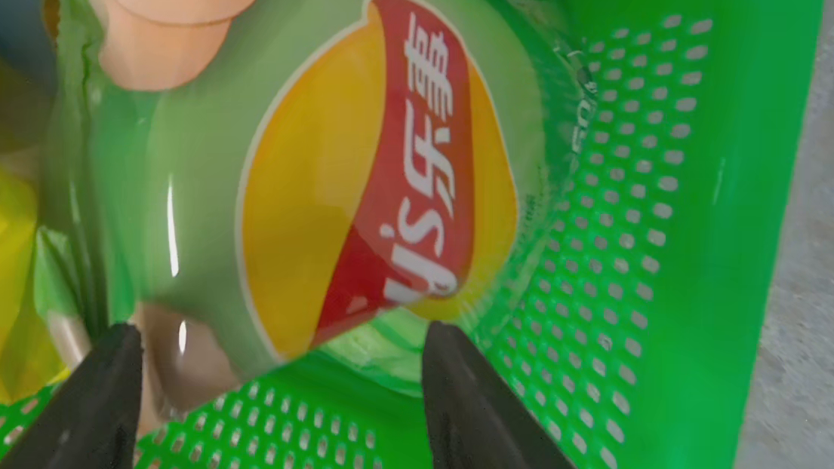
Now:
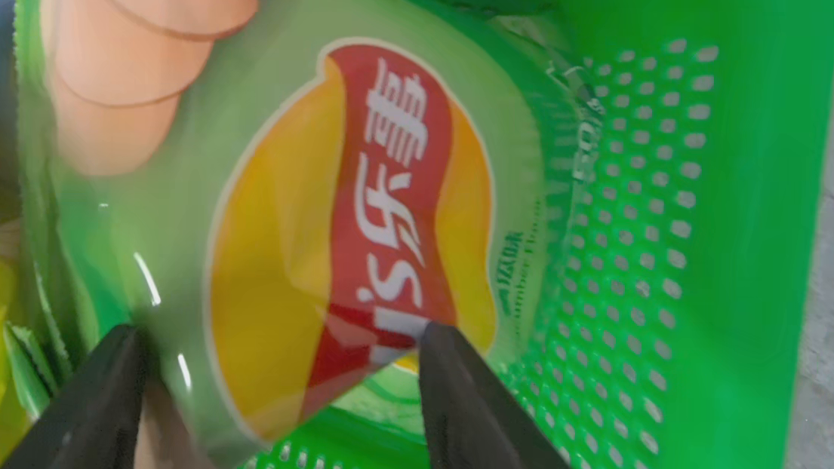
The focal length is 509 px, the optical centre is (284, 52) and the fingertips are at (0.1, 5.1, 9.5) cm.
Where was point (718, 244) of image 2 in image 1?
[699, 213]
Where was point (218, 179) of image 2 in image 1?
[261, 106]
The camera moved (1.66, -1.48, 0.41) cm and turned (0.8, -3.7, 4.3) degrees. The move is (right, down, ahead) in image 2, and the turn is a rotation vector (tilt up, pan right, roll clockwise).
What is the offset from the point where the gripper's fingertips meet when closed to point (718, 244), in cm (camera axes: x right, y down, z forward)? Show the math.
In image 1: (699, 213)
Lens distortion: small
Corrected for the turn = (699, 213) rotated by (-0.8, 3.7, -4.3) degrees = (771, 196)
Disparity in x = 771 - 718 = 53 px
Pixels from centre = 771 - 284 = 487 px
Depth = (focal length * move right - pixels from centre * move ahead) / disparity = (509 * 1.66 - 487 * 0.41) / 53 = (844.94 - 199.67) / 53 = 645.27 / 53 = 12.2 cm
Right of the camera ≈ 10.5 cm
Down from the camera ≈ 4.3 cm
From the fingertips = (right, down, depth) - fingertips = (10.5, 4.3, 12.2) - (0.1, 5.1, 9.5) = (10.4, -0.8, 2.7) cm
Would closing now pinch that exact spot? no
